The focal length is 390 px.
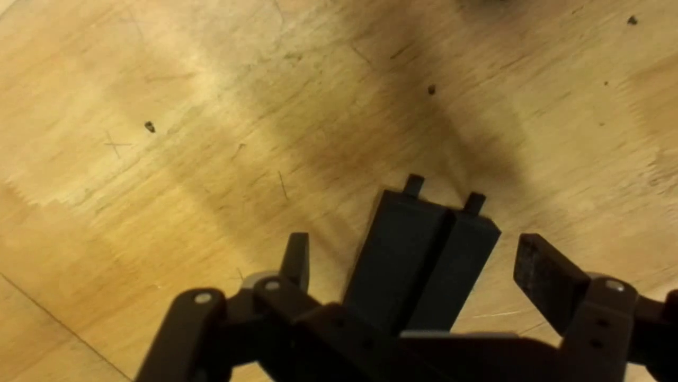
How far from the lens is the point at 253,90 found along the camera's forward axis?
0.623 feet

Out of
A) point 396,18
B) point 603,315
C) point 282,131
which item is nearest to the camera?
point 603,315

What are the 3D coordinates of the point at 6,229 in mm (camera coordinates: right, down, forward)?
(-192, 20, 223)

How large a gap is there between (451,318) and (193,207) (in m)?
0.157

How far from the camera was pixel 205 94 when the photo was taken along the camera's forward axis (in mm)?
191

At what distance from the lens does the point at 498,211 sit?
211mm

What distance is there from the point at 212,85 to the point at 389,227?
0.114 m

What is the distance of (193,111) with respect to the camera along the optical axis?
19.4 centimetres

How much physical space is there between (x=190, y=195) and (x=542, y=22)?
0.192 meters

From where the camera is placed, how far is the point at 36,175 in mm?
210

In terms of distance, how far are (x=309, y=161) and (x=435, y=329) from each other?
0.393 ft

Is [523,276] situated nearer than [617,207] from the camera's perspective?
Yes

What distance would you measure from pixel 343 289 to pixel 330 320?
14.5cm

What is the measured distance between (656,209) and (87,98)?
0.300 meters

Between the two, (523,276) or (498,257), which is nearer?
(523,276)

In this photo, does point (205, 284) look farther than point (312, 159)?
Yes

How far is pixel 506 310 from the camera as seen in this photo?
0.235m

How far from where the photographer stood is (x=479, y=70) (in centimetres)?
18.3

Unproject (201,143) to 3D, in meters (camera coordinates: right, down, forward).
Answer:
(-0.072, -0.026, 0.200)

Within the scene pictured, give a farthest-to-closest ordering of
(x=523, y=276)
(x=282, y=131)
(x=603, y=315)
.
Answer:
(x=282, y=131) → (x=523, y=276) → (x=603, y=315)

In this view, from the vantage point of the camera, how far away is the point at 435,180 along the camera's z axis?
20.4 cm

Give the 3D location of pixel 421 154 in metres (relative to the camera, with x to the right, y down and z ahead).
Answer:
(0.041, -0.020, 0.199)

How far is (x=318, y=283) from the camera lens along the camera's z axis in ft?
0.761
